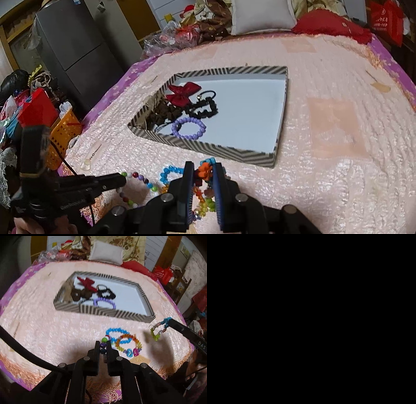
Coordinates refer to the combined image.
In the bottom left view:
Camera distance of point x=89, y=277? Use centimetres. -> 33.2 cm, roughly.
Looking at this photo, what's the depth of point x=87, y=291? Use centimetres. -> Looks like 25.1 cm.
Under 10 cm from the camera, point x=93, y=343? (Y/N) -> N
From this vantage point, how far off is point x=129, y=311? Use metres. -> 0.270 m.
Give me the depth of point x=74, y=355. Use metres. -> 0.158 m from the camera.
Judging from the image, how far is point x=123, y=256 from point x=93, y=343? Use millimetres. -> Roughly 1144 mm.
